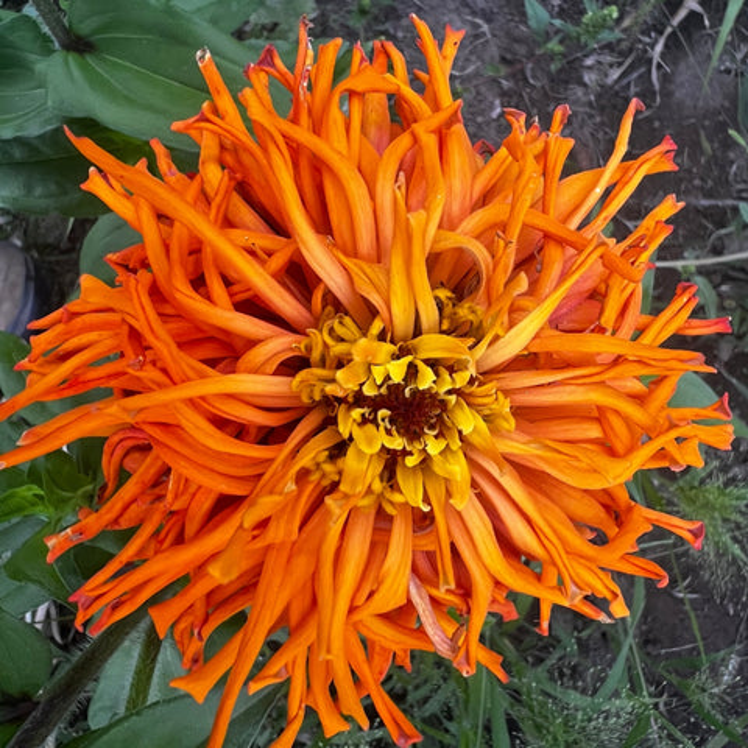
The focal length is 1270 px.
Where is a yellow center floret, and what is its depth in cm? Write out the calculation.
Pixel: (401, 407)
Endpoints: (323, 315), (469, 488)
Size in pixels = sqrt((469 - 323)**2 + (488 - 315)**2) = 226 px
Physical size ~ 3.0 cm
Depth = focal length * physical size / size in pixels = 1270 * 3.0 / 226 = 16.9 cm
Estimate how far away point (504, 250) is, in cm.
16.4
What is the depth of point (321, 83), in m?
0.175
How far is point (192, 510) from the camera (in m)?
0.168
